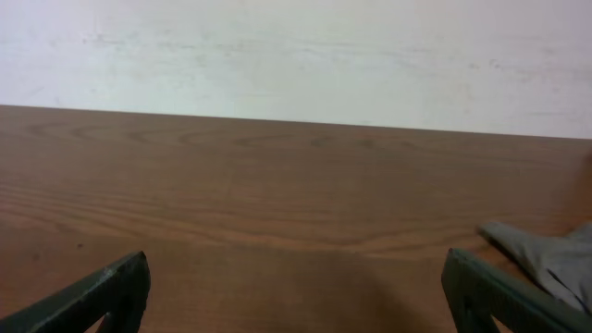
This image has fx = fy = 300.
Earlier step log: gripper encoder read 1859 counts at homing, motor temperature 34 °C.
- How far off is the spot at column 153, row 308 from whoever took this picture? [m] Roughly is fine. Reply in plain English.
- The spot at column 153, row 308 sits about 0.26 m away.
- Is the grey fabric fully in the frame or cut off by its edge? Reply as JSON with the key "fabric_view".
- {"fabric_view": "cut off"}
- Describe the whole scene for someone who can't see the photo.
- A brown wooden surface with visible grain fills most of the view, with a pale, plain area beyond its far edge. A piece of grey fabric lies at the right side. Two dark gripper fingers reach in from the lower corners.
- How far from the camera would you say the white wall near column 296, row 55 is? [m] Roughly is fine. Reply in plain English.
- Maybe 0.53 m.
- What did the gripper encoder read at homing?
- 1859 counts
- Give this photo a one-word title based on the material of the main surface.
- Wood
